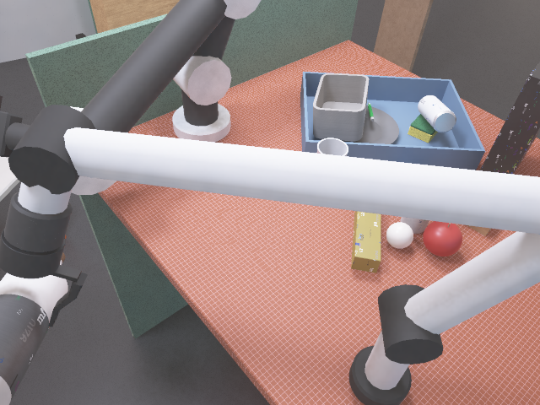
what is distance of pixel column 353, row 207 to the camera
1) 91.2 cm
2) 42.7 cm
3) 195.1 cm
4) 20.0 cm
2)
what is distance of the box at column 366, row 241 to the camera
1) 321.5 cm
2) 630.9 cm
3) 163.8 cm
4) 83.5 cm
4)
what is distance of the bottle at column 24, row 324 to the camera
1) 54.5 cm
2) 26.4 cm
1)
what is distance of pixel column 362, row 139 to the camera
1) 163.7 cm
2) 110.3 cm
2)
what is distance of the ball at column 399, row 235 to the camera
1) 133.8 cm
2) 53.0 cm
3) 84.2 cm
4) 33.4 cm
3)
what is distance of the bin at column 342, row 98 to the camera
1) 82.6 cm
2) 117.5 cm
2)
